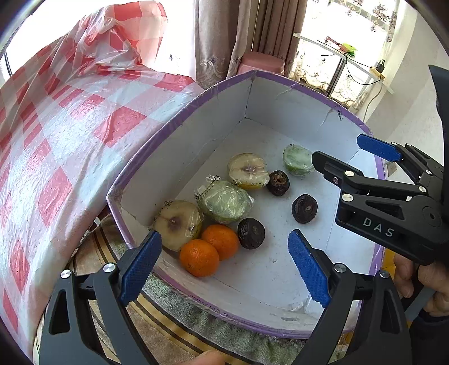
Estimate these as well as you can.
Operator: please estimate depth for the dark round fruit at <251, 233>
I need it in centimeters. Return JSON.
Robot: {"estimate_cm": 20.1}
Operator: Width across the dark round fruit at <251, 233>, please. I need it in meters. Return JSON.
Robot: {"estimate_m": 0.035}
